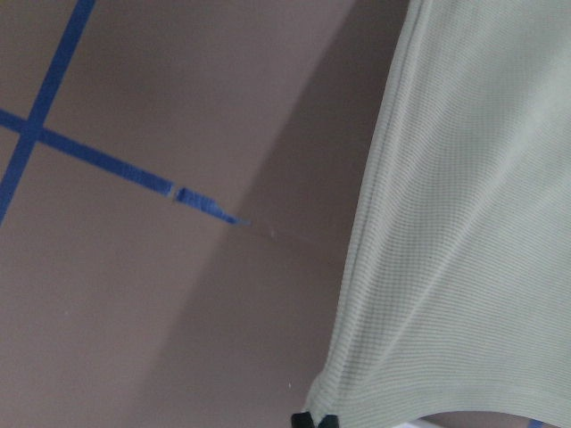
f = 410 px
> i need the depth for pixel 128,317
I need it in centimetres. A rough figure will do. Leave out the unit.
29
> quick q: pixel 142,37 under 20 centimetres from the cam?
no
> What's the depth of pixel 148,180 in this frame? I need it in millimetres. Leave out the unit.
274
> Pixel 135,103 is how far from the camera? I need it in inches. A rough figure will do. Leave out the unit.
11
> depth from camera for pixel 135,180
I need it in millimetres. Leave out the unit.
273
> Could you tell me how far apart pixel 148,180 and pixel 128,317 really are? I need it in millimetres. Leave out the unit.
96
